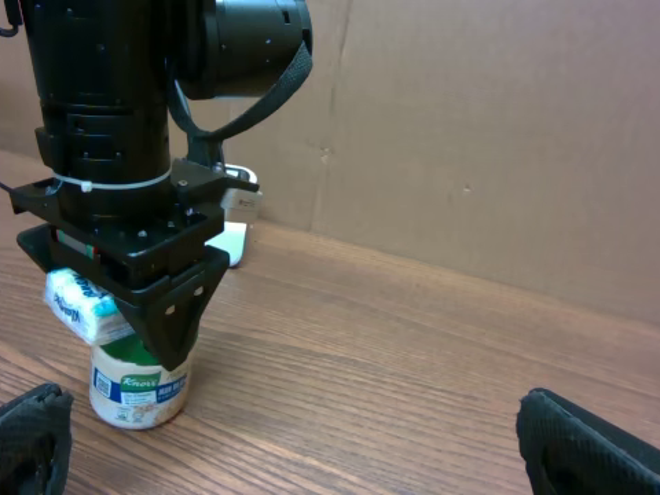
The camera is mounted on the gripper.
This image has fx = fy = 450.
Operator: Please report the distance between the lens and the jar at pixel 139,388.
Robot: About 26.5cm.
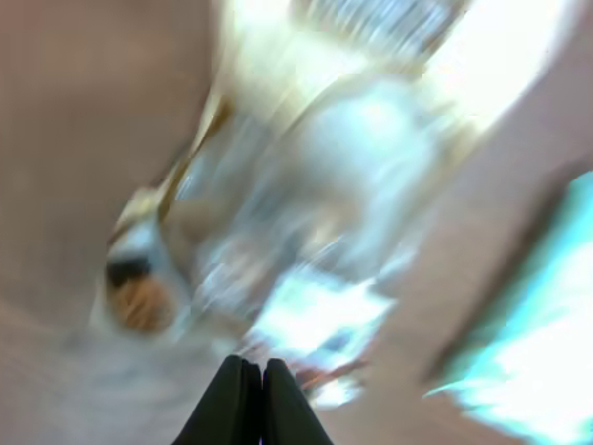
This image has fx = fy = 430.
Operator: Please report the distance between the lens and the packet at pixel 334,187.
Robot: About 18.3cm.
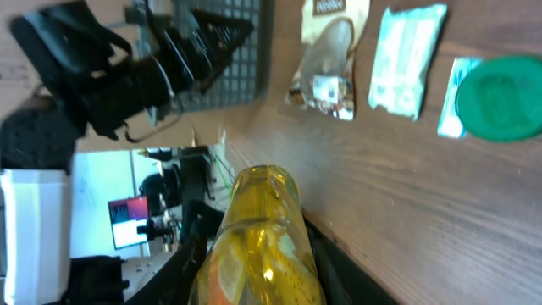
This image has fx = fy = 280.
Operator: Please report the distance between the lens and the green round lid at pixel 500,97.
Robot: About 20.7cm.
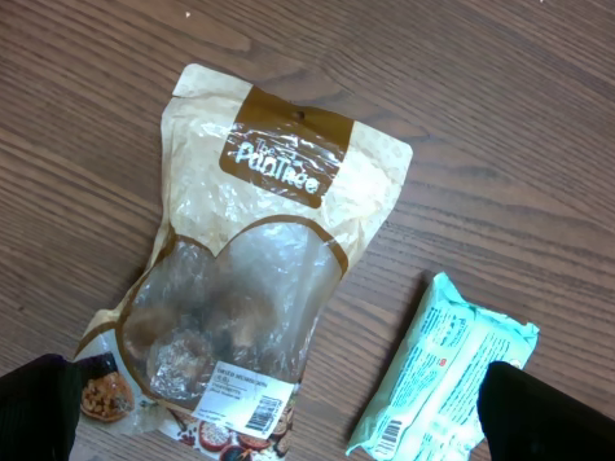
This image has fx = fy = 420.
Operator: Please report the distance between the lens and pixel 471,159.
Robot: About 29.2cm.
